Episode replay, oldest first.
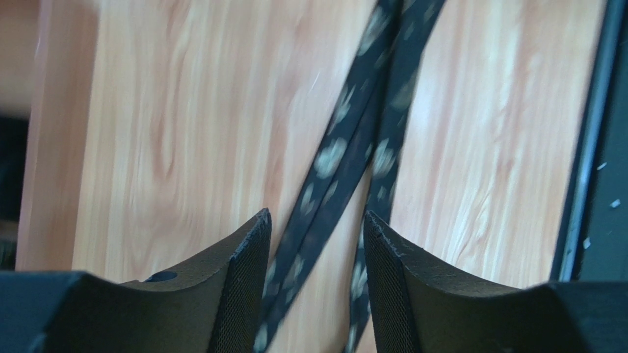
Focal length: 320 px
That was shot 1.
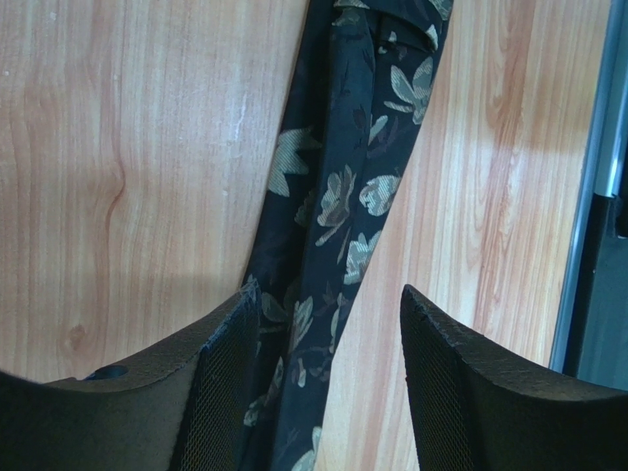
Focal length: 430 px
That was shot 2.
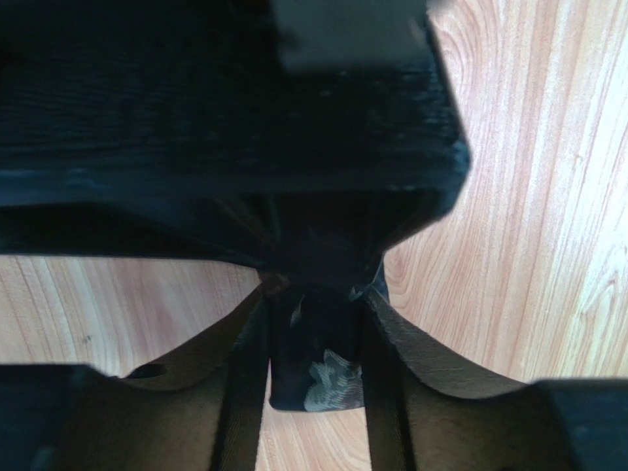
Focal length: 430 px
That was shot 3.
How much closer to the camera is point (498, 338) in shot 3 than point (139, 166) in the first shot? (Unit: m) 0.090
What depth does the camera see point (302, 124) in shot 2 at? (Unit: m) 0.178
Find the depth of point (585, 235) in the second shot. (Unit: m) 0.265
